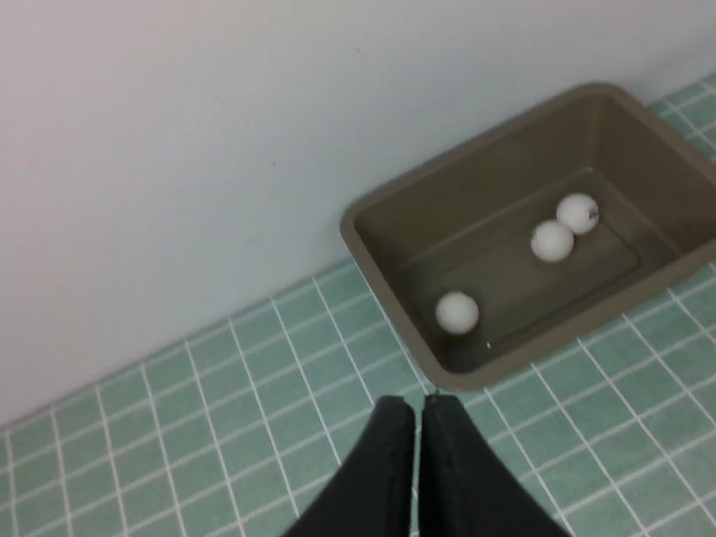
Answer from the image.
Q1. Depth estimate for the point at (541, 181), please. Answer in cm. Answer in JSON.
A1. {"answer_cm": 68.6}

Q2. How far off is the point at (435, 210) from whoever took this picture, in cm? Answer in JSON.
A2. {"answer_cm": 65.5}

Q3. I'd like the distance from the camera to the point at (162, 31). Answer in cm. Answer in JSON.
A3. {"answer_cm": 45.4}

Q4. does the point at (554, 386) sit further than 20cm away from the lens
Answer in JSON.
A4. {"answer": true}

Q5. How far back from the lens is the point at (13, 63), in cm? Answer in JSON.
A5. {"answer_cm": 43.2}

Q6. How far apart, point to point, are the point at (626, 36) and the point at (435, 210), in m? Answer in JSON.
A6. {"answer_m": 0.245}

